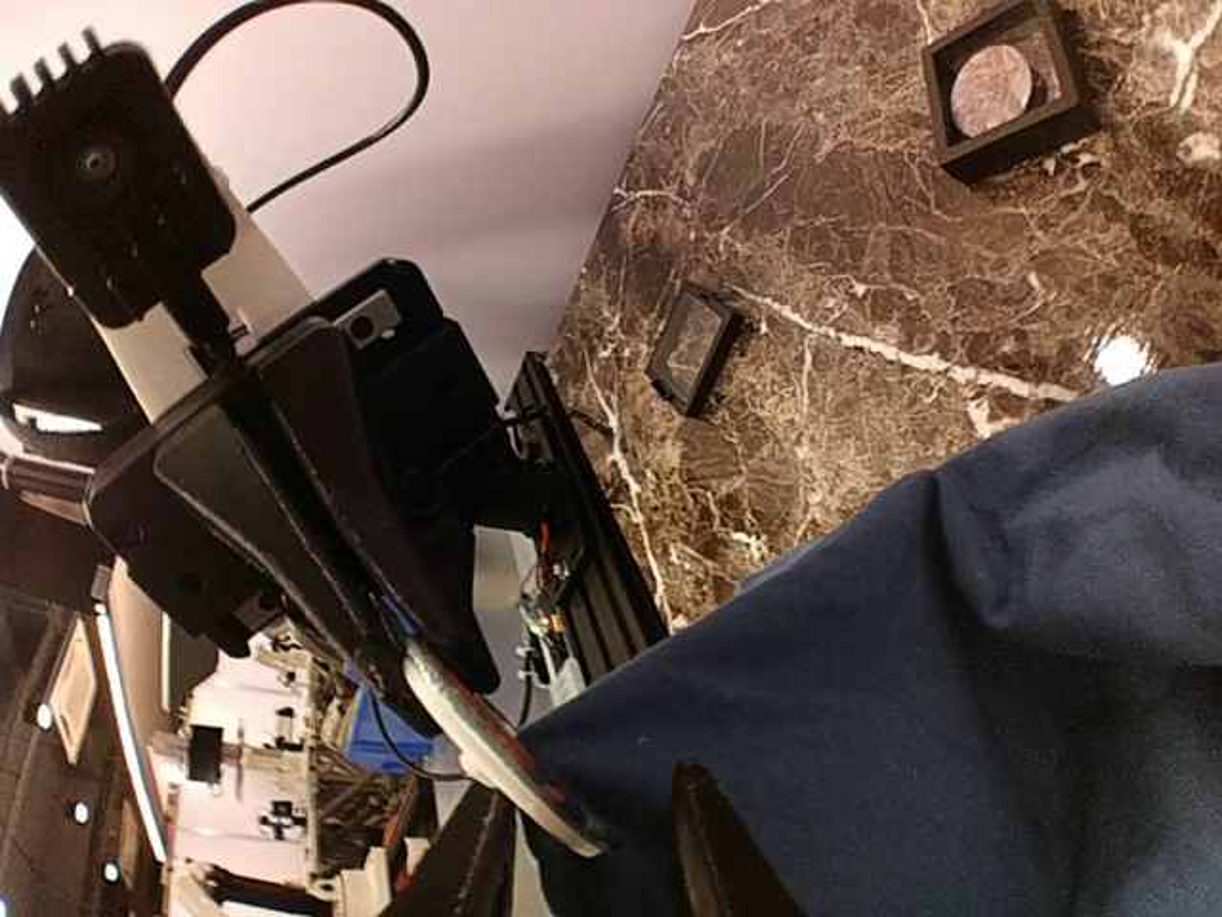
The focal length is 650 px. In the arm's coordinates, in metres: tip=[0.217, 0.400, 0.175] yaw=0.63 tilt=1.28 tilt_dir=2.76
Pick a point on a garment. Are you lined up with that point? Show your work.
Garment: pixel (951, 711)
Spot straight below the gripper: (967, 754)
Offset right in the image ≈ -0.002 m
Offset up in the image ≈ 0.013 m
Image right, in the arm's axes = (cos(yaw), sin(yaw)) = (cos(0.63), sin(0.63)) = (0.808, 0.589)
Image up, in the arm's axes = (-sin(yaw), cos(yaw)) = (-0.589, 0.808)
Move = offset right * image right + offset up * image up = -0.002 * (0.808, 0.589) + 0.013 * (-0.589, 0.808) = (-0.009, 0.009) m
Goal = tip + move = (0.217, 0.400) + (-0.009, 0.009) = (0.208, 0.409) m
Distance to move = sqrt((-0.009)^2 + 0.009^2) = 0.013 m
Lined up (within 0.02 m)? 0.013 < 0.02, so yes
